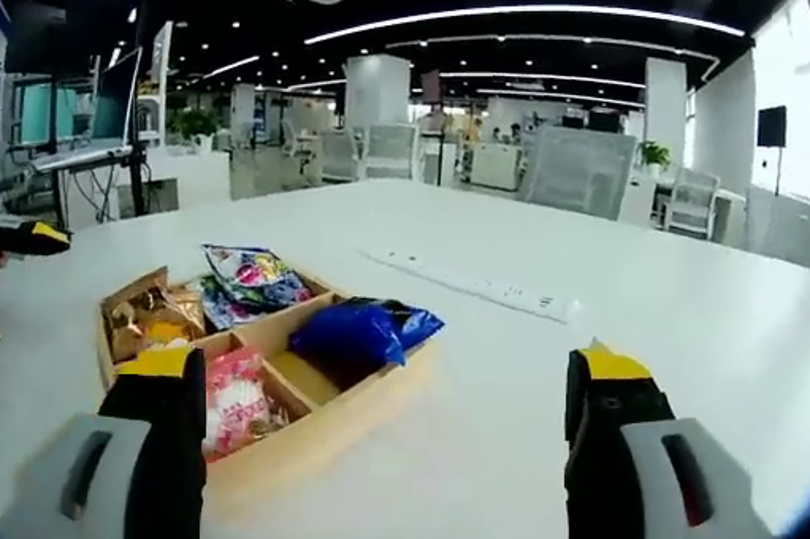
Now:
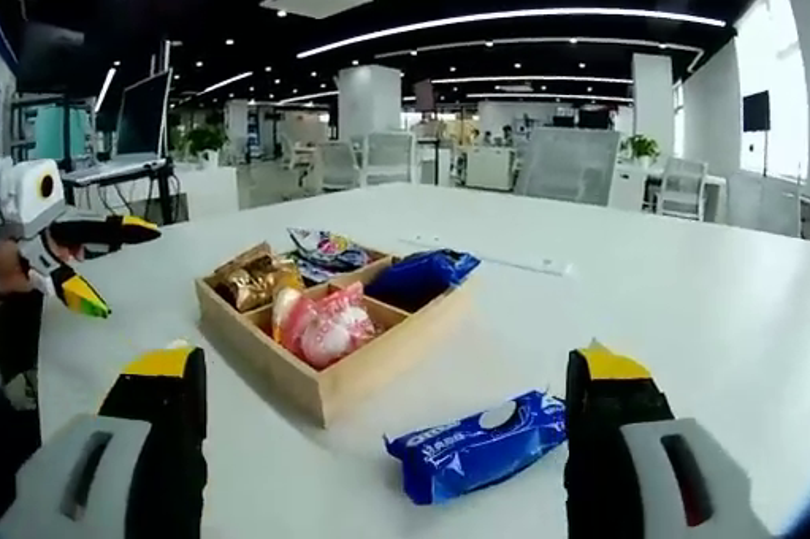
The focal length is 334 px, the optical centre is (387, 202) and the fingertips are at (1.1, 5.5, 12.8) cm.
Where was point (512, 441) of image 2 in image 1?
out of view
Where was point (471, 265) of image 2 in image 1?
[430, 328]
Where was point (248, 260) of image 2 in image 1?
[135, 292]
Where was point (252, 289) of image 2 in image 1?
[132, 332]
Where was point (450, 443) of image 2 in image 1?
out of view
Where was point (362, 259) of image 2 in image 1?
[293, 293]
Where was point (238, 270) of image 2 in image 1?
[123, 303]
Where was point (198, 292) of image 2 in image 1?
[99, 318]
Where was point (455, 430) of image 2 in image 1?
out of view
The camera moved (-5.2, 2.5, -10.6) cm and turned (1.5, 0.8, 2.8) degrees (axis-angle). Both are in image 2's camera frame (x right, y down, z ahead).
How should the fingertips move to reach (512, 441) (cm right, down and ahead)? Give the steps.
In image 1: out of view, so can't triangulate
Depth by eye ≈ 13.0 cm
Right of the camera ≈ 6.5 cm
Down from the camera ≈ 12.3 cm
From the fingertips = (right, down, depth) - fingertips = (6.5, 12.3, 13.0) - (1.1, 5.5, 12.8) = (5.4, 6.8, 0.2) cm
Would the fingertips close on that exact spot? no
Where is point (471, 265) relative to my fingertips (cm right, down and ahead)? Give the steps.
In image 1: (430, 328)
Lens distortion: small
Without the rotation = (430, 328) rotated by (-1.5, -0.8, -2.8) degrees = (432, 336)
Shift in y = 336 - 265 = 71 px
Pixels from centre = 336 - 202 = 134 px
Depth = (focal length × move down - pixels from centre × move ahead) / shift = (334 × 2.5 - 134 × (-10.6)) / 71 = (835 - (-1420.4)) / 71 = 2255.4 / 71 = 31.8 cm
Right of the camera ≈ 8.3 cm
Down from the camera ≈ 6.2 cm
From the fingertips = (right, down, depth) - fingertips = (8.3, 6.2, 31.8) - (1.1, 5.5, 12.8) = (7.2, 0.7, 19.0) cm
Would the fingertips close on that exact spot? no
